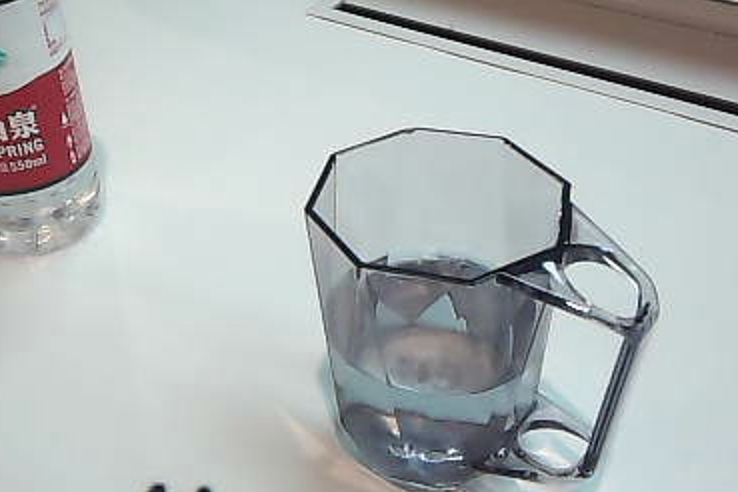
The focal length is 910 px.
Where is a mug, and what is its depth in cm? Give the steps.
Pixel: (447, 235)
Opposite edges: (462, 133), (515, 477)
Size in pixels = sqrt((515 - 462)^2 + (477 - 133)^2) = 348 px
True size ≈ 11.6 cm
Distance from the camera = focal length * true size / size in pixels = 910 * 11.6 / 348 = 30.3 cm
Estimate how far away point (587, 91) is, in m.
0.529
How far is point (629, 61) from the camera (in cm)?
55.3
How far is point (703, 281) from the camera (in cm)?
39.3
